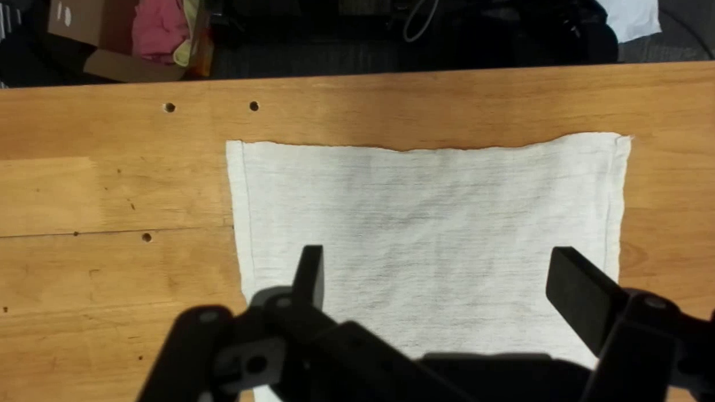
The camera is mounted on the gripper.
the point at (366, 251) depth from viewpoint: 17 in
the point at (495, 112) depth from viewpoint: 16 in
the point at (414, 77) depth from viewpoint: 16 in
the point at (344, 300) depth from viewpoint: 17 in
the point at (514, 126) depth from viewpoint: 16 in
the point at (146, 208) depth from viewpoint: 17 in
